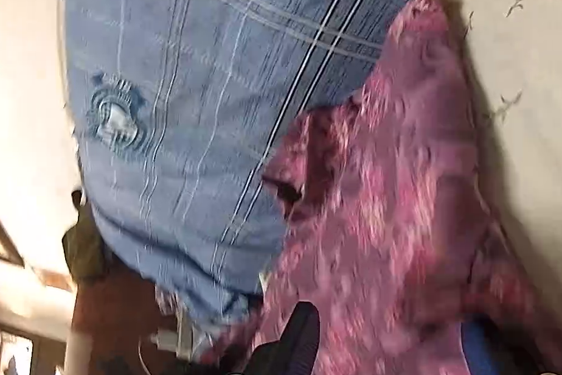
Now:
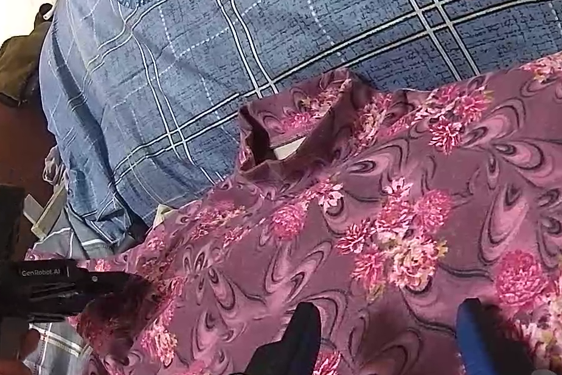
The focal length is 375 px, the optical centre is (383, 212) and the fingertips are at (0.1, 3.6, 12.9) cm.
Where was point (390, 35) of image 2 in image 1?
[311, 69]
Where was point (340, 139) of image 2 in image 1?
[328, 160]
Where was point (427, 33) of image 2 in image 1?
[333, 50]
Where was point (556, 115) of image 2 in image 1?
[408, 65]
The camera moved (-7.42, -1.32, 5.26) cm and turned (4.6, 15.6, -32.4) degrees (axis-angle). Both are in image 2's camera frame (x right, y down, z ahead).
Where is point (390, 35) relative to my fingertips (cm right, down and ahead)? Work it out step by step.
In image 1: (311, 69)
Lens distortion: large, but it mostly cancels out here
With the camera's turn undone = (311, 69) rotated by (-4.6, -15.6, 32.4) degrees = (293, 49)
Disparity in x = 293 − 390 = -97 px
Pixels from centre = 293 − 383 = -90 px
Depth = (focal length × move right − pixels from centre × move ahead) / disparity = (375 × (-7.42) − (-90) × 5.26) / (-97) = (-2782.5 − (-473.4)) / (-97) = -2309.1 / (-97) = 23.8 cm
Right of the camera ≈ 0.5 cm
Down from the camera ≈ -12.2 cm
Offset = (right, down, depth) − fingertips = (0.5, -12.2, 23.8) − (0.1, 3.6, 12.9) = (0.4, -15.8, 10.9) cm
Would the fingertips close on that exact spot? no
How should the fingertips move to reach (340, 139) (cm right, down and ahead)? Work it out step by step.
In image 1: (328, 160)
Lens distortion: small
With the camera's turn undone = (328, 160) rotated by (-4.6, -15.6, 32.4) degrees = (255, 135)
Disparity in x = 255 − 340 = -85 px
Pixels from centre = 255 − 383 = -128 px
Depth = (focal length × move right − pixels from centre × move ahead) / disparity = (375 × (-7.42) − (-128) × 5.26) / (-85) = (-2782.5 − (-673.28)) / (-85) = -2109.22 / (-85) = 24.8 cm
Right of the camera = (x − centre x) × depth / focal length = (340 − 383) × 24.8 / 375 = -2.8 cm
Down from the camera = (y − centre y) × depth / focal length = (139 − 212) × 24.8 / 375 = -4.8 cm
Offset = (right, down, depth) − fingertips = (-2.8, -4.8, 24.8) − (0.1, 3.6, 12.9) = (-2.9, -8.4, 11.9) cm
Would the fingertips close on that exact spot? no
